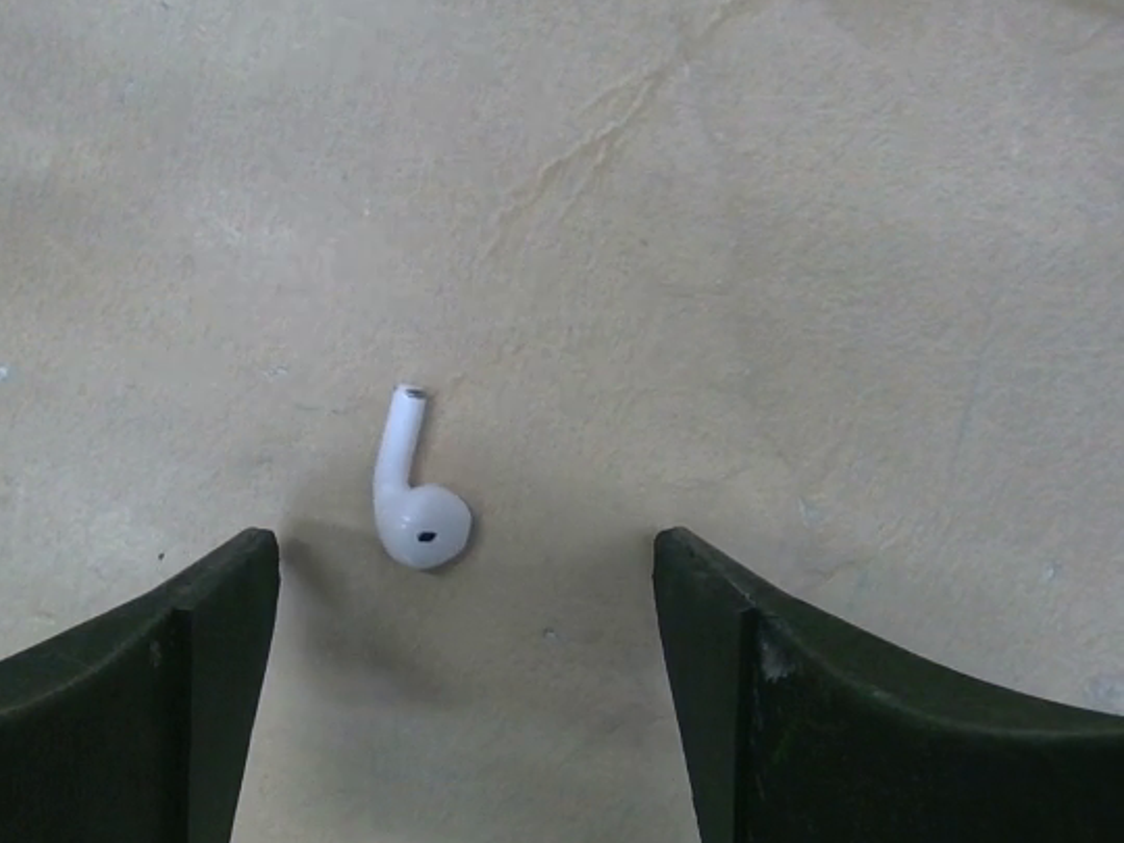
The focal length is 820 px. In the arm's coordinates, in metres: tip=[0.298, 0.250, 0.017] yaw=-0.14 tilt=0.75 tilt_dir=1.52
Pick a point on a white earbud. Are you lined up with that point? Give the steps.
White earbud: pixel (423, 523)
Going straight down, the gripper lands at: (466, 544)
Offset right in the image ≈ -0.008 m
Offset up in the image ≈ 0.004 m
Image right, in the arm's axes = (cos(yaw), sin(yaw)) = (cos(-0.14), sin(-0.14)) = (0.990, -0.140)
Image up, in the arm's axes = (-sin(yaw), cos(yaw)) = (0.140, 0.990)
Move = offset right * image right + offset up * image up = -0.008 * (0.990, -0.140) + 0.004 * (0.140, 0.990) = (-0.007, 0.005) m
Goal = tip + move = (0.298, 0.250) + (-0.007, 0.005) = (0.291, 0.255) m
Length of the move = sqrt((-0.007)^2 + 0.005^2) = 0.009 m
Lined up (within 0.02 m)? 0.009 < 0.02, so yes
